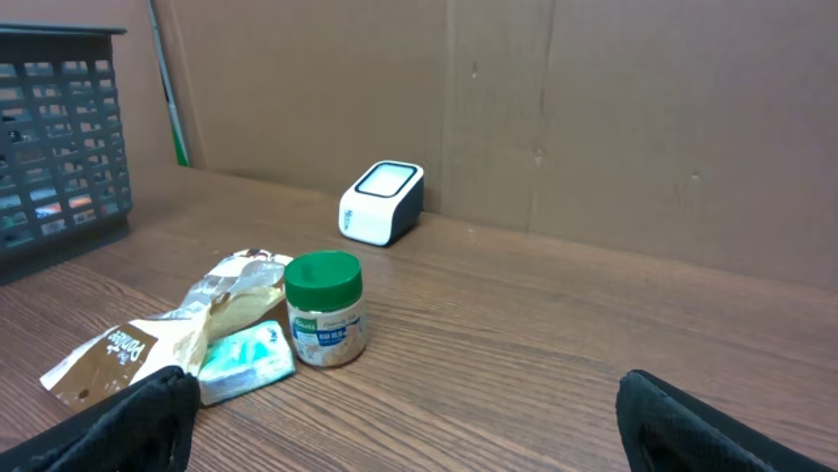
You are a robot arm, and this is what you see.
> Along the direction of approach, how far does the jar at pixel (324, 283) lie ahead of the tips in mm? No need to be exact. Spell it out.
two hundred twenty-five millimetres
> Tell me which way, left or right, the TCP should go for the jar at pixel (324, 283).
left
